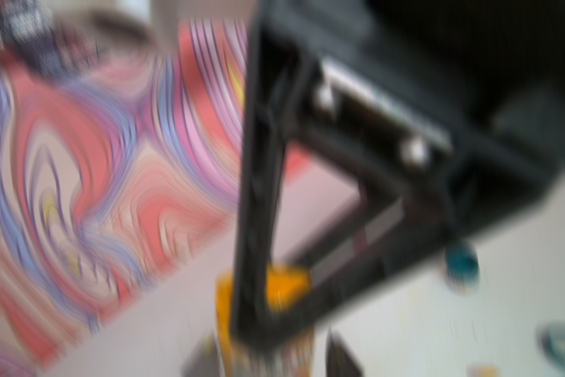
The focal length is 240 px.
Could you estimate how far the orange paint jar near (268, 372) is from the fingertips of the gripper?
0.7 inches
